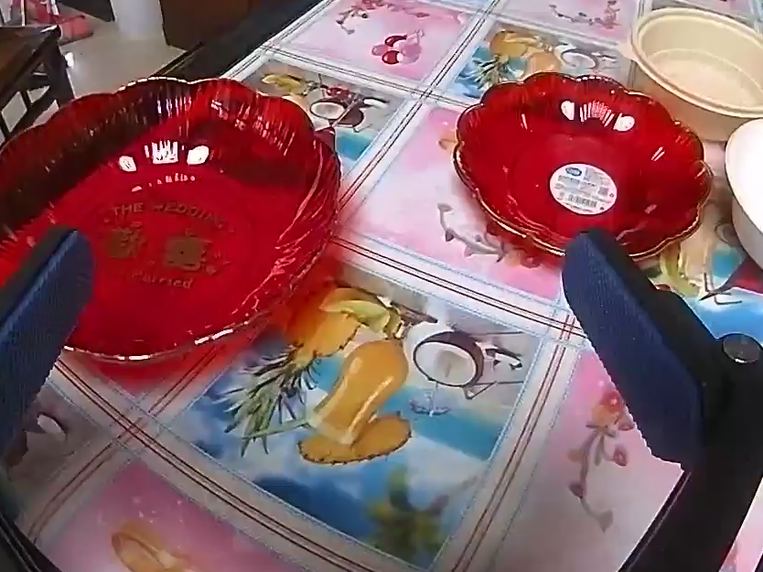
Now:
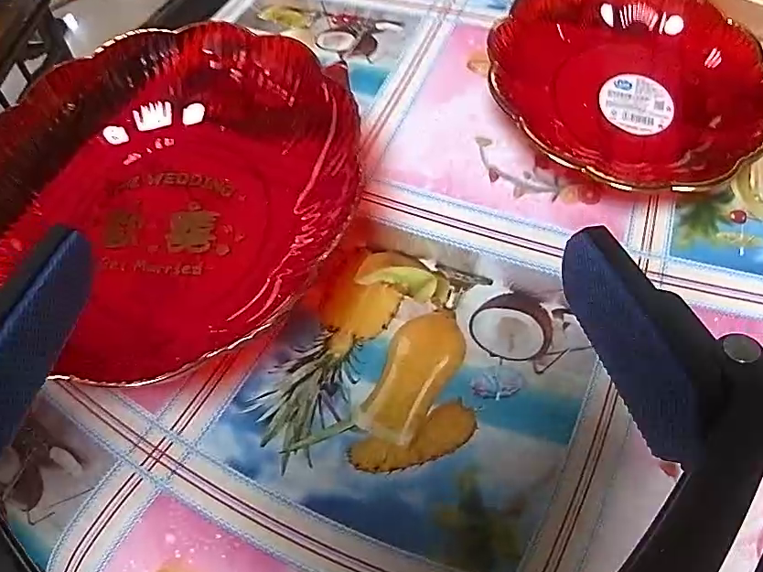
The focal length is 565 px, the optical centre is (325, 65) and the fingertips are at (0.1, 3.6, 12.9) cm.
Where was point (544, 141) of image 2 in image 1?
[497, 212]
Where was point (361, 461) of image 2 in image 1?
[309, 453]
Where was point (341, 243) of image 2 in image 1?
[311, 275]
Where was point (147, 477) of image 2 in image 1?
[123, 448]
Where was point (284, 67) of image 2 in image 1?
[283, 125]
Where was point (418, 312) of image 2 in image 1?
[371, 338]
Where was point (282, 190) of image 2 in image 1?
[266, 228]
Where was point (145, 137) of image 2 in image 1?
[151, 170]
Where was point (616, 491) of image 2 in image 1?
[526, 503]
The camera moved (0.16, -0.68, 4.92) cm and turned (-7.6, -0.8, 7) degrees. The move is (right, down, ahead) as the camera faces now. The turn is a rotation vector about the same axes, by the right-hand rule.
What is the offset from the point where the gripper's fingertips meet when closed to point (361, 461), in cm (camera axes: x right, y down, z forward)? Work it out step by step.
Match in image 1: (309, 453)
Lens distortion: significant, but it mostly cancels in the depth
With the camera's turn undone = (309, 453) rotated by (7.6, 0.8, -7) degrees = (357, 350)
Parallax in y = 350 - 461 = -111 px
Pixels from centre = 350 - 65 = 285 px
Depth = (focal length * move down - pixels from centre * move ahead) / parallax = (565 * (-0.68) - 285 * 4.92) / (-111) = (-384.2 - 1402.2) / (-111) = -1786.4 / (-111) = 16.1 cm
Right of the camera: about 1.2 cm
Down from the camera: about 13.8 cm
From the fingertips = (right, down, depth) - fingertips = (1.2, 13.8, 16.1) - (0.1, 3.6, 12.9) = (1.1, 10.2, 3.2) cm
Is that point where the fingertips would close? no
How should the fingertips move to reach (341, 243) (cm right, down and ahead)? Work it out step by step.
Match in image 1: (311, 275)
Lens distortion: too large to triangulate
Depth by eye: about 23.9 cm
Right of the camera: about 0.7 cm
Down from the camera: about 7.8 cm
From the fingertips = (right, down, depth) - fingertips = (0.7, 7.8, 23.9) - (0.1, 3.6, 12.9) = (0.6, 4.2, 11.0) cm
Is that point where the fingertips would close? no
